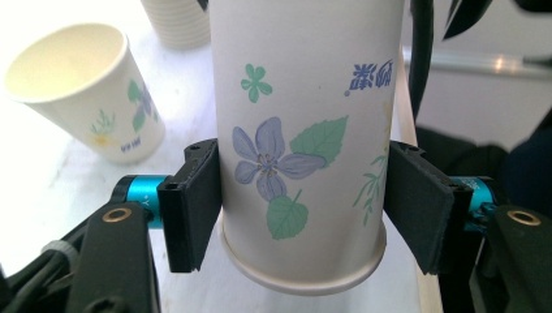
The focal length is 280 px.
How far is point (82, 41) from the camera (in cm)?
18.9
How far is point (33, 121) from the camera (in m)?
0.254
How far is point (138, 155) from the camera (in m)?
0.214
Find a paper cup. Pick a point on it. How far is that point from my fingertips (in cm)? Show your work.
Where the fingertips would meet: pixel (302, 171), depth ~ 11.2 cm
Paper cup: pixel (305, 52), depth ~ 6.4 cm
Ahead = object depth - fingertip depth = 6.4 - 11.2 = -4.8 cm
Right of the fingertips ~ -0.4 cm
Down from the fingertips ~ -3.0 cm
Distance = sqrt(ahead**2 + right**2 + down**2) = sqrt((-4.8)**2 + (-0.4)**2 + (-3.0)**2) = 5.7 cm
